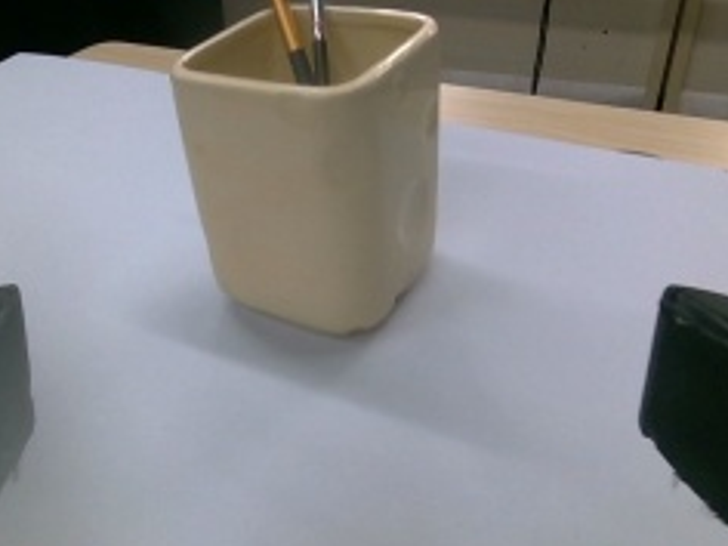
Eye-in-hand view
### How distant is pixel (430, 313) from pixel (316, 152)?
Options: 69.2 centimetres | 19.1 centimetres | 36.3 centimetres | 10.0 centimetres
10.0 centimetres

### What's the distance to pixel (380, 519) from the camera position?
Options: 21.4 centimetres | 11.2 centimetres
21.4 centimetres

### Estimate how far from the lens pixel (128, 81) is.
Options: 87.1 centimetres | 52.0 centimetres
52.0 centimetres

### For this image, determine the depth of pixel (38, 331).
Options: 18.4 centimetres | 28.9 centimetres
28.9 centimetres

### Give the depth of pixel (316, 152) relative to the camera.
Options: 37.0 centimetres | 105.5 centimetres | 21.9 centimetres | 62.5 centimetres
21.9 centimetres

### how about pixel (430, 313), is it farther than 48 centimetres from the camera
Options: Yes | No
No

